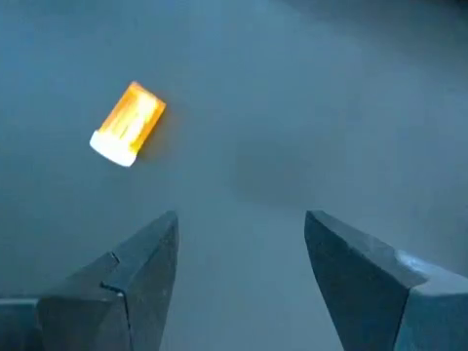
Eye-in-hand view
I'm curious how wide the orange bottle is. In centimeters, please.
About 4.3 cm
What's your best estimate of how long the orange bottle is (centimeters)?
About 7.5 cm
